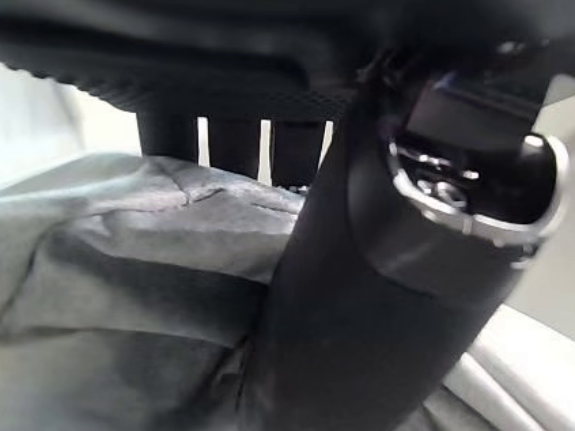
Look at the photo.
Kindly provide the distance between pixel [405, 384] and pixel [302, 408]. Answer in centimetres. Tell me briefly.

Going straight from pixel [405, 384] to pixel [302, 408] covers 2cm.

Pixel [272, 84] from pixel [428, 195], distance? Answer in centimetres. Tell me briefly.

The actual distance between pixel [272, 84] and pixel [428, 195] is close to 3cm.

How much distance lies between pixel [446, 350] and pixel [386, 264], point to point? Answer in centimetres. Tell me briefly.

The distance of pixel [446, 350] from pixel [386, 264] is about 2cm.

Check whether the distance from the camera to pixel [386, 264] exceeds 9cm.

nope

